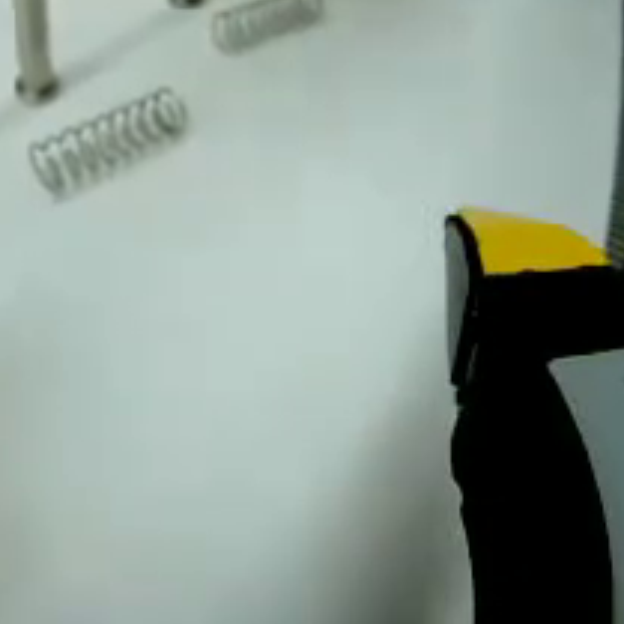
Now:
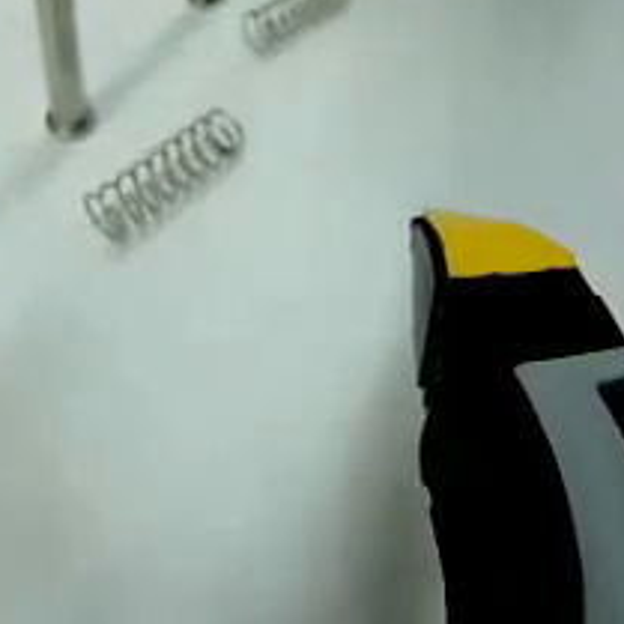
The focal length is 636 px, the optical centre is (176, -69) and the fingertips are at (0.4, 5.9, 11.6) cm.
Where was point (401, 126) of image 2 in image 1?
[356, 128]
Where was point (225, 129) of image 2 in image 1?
[170, 107]
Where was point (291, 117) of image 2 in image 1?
[248, 109]
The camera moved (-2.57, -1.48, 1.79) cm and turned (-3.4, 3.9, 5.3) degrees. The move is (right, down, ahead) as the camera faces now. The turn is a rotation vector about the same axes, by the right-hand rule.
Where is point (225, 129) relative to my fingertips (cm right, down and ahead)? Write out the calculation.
In image 1: (170, 107)
Lens distortion: small
With the camera's turn undone = (170, 107) rotated by (3.4, -3.9, -5.3) degrees = (141, 69)
Disparity in x = 141 - 225 = -84 px
Pixels from centre = 141 - 176 = -35 px
Depth = (focal length × move right - pixels from centre × move ahead) / disparity = (636 × (-2.57) - (-35) × 1.79) / (-84) = (-1634.52 - (-62.65)) / (-84) = -1571.87 / (-84) = 18.7 cm
Right of the camera ≈ 1.5 cm
Down from the camera ≈ 6.0 cm
Offset = (right, down, depth) - fingertips = (1.5, 6.0, 18.7) - (0.4, 5.9, 11.6) = (1.1, 0.1, 7.1) cm
Between the fingers? no
